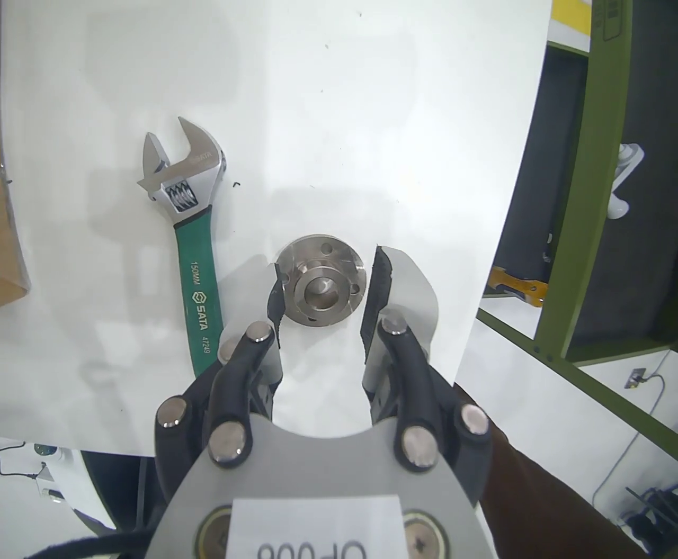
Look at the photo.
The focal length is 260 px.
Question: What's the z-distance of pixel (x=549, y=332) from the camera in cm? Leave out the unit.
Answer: 41.3

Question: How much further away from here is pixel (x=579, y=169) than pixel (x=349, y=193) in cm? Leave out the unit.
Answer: 20.7

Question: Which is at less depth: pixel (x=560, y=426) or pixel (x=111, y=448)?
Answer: pixel (x=111, y=448)

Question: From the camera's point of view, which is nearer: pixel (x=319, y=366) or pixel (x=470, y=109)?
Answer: pixel (x=470, y=109)

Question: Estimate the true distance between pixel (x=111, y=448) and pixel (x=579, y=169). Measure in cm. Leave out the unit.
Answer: 64.6

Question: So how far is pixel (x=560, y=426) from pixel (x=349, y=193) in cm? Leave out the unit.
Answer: 176.9

